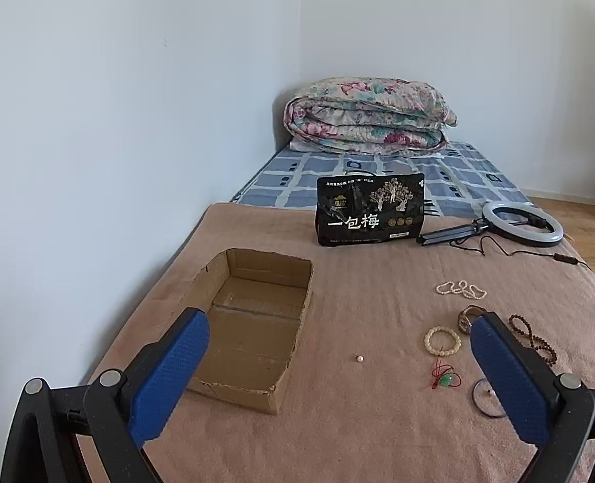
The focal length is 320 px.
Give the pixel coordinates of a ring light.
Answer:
(523,223)

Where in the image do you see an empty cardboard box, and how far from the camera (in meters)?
(252, 327), 0.471 meters

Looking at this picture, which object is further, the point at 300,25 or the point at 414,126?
the point at 300,25

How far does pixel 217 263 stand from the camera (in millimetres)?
534

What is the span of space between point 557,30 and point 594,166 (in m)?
0.982

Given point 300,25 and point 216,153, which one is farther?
point 300,25

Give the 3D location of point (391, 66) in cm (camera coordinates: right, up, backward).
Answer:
(49.6, 96.1, -147.6)

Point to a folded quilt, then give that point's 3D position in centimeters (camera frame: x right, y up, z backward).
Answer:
[367,115], at (28.6, 52.9, -122.7)

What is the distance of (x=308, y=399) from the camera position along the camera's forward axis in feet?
1.208

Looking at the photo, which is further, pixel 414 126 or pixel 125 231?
pixel 414 126

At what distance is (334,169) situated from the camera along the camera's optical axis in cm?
113.7

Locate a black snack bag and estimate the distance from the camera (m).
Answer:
(371,210), 0.649 m

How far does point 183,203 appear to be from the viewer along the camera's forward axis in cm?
68.5

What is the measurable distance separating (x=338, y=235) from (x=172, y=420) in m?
0.480

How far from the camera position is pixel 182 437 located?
0.316 m

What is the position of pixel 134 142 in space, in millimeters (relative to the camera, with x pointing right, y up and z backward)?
(-299, 170, -492)

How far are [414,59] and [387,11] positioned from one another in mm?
317

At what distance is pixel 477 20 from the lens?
3.985 ft

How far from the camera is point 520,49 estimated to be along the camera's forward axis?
4.013ft

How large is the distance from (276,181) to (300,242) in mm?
432

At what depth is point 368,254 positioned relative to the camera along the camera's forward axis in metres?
0.642
